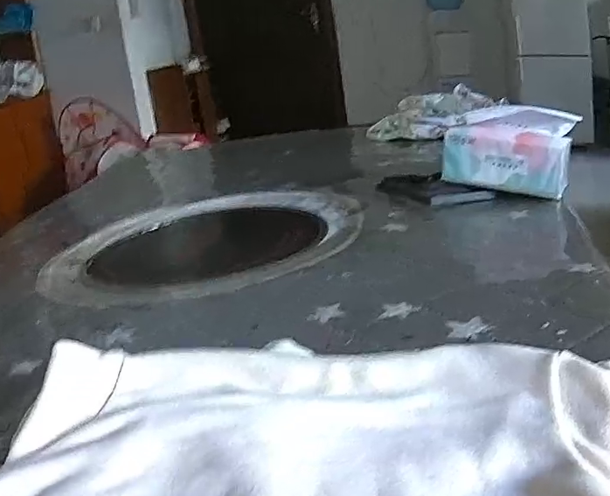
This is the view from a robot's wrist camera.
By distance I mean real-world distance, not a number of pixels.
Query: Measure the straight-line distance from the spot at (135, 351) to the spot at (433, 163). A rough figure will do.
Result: 507mm
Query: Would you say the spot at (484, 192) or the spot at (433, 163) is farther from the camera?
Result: the spot at (433, 163)
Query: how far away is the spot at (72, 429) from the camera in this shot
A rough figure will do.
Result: 267mm
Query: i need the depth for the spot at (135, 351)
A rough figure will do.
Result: 402mm
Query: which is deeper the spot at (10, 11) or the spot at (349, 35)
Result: the spot at (349, 35)
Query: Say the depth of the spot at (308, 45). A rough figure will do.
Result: 4499mm
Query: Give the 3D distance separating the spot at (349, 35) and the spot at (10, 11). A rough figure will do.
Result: 2252mm
